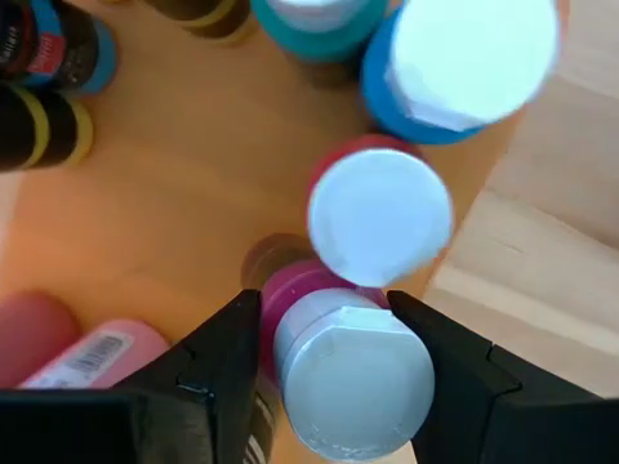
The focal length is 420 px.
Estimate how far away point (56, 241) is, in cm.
20.3
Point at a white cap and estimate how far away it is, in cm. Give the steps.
Position in the image: (475, 47)
Edge pixels: (391, 65), (552, 65)
Size in the image = 552 − 391 = 161 px
True size ≈ 2.6 cm
Depth = focal length × true size ÷ size in the image = 420 × 2.6 ÷ 161 = 6.8 cm
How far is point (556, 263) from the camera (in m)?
0.17
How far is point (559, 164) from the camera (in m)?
0.16
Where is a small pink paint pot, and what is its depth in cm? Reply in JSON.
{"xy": [306, 277], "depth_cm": 9.7}
